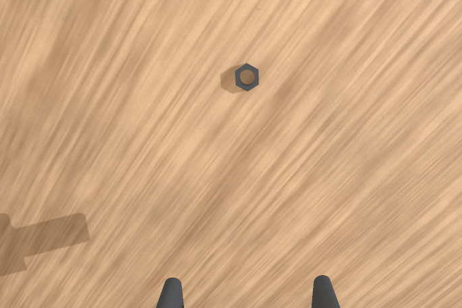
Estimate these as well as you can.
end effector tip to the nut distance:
11 cm
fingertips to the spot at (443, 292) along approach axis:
10 cm
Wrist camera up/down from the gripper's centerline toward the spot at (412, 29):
up
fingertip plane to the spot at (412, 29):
10 cm
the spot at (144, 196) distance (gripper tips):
13 cm
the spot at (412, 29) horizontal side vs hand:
right
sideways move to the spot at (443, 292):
15 cm right
